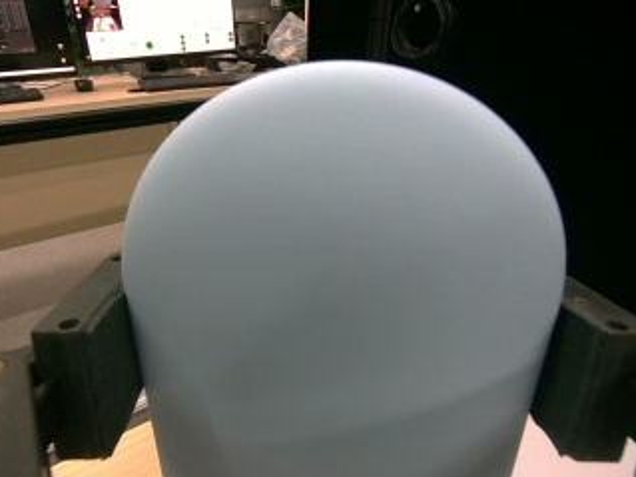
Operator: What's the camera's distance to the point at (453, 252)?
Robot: 68mm.
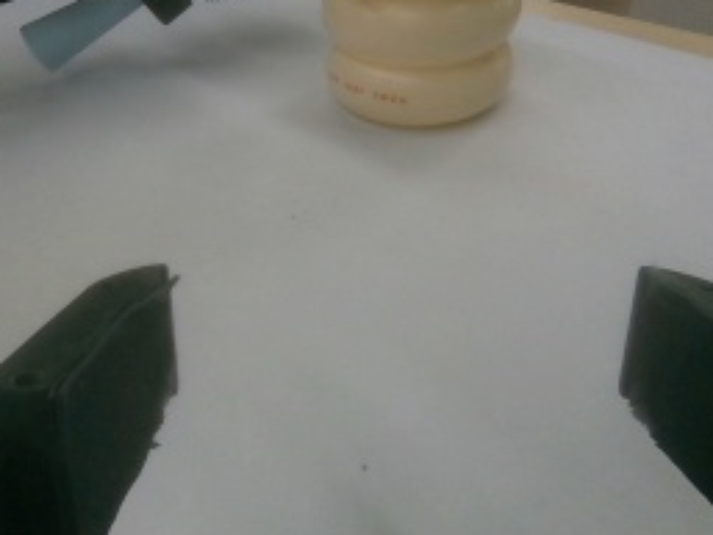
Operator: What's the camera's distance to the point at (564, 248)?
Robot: 243mm.
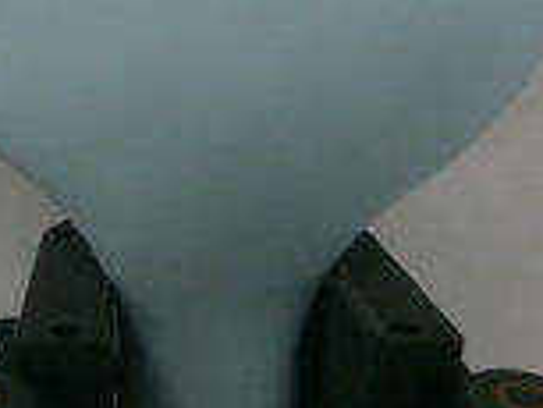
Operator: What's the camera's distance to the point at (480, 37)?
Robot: 70mm.
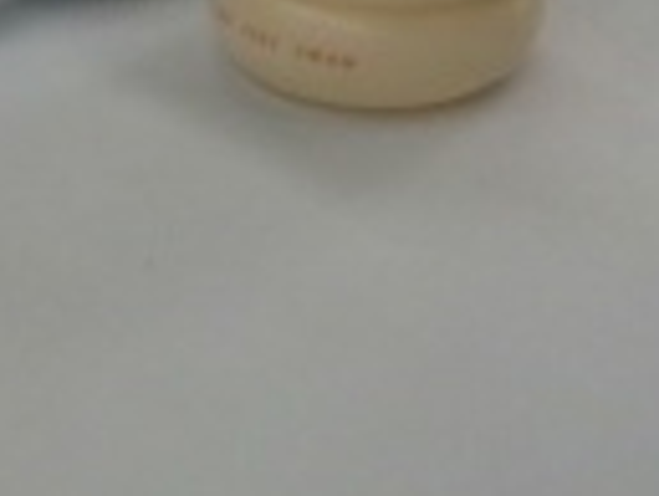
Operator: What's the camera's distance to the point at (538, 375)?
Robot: 246mm.
